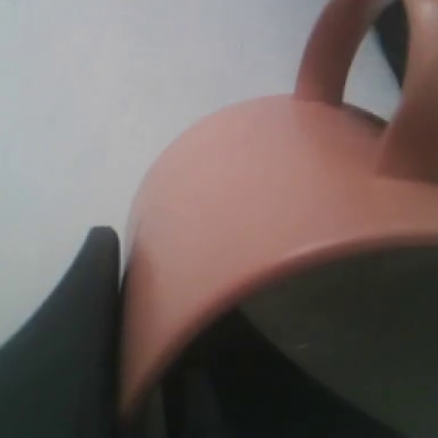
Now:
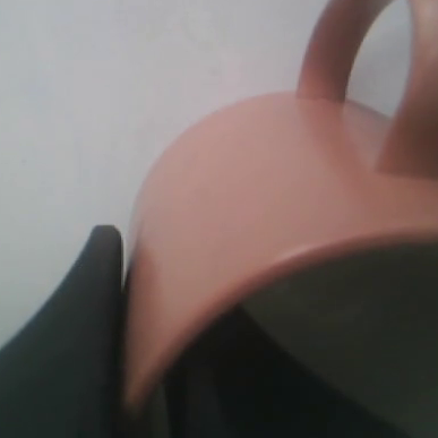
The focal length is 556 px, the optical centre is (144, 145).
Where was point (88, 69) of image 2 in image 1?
[4, 87]
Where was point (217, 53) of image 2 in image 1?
[102, 77]
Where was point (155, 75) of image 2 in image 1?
[55, 92]
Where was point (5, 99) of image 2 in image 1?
out of view
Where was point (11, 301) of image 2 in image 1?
out of view
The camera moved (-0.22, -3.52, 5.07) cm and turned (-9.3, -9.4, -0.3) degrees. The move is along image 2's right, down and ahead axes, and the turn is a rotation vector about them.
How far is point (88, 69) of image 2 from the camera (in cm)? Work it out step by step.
Match in image 1: (4, 87)
Lens distortion: small
With the camera's turn undone = (4, 87) rotated by (9.3, 9.4, 0.3) degrees = (96, -4)
Disparity in y = -4 − 69 = -73 px
Pixels from centre = -4 − 145 = -149 px
Depth = (focal length × move down − pixels from centre × move ahead) / disparity = (556 × (-3.52) − (-149) × 5.07) / (-73) = (-1957.12 − (-755.43)) / (-73) = -1201.69 / (-73) = 16.5 cm
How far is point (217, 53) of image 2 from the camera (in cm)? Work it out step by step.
Match in image 1: (102, 77)
Lens distortion: small
With the camera's turn undone = (102, 77) rotated by (9.3, 9.4, 0.3) degrees = (194, -18)
Disparity in y = -18 − 53 = -71 px
Pixels from centre = -18 − 145 = -163 px
Depth = (focal length × move down − pixels from centre × move ahead) / disparity = (556 × (-3.52) − (-163) × 5.07) / (-71) = (-1957.12 − (-826.41)) / (-71) = -1130.71 / (-71) = 15.9 cm
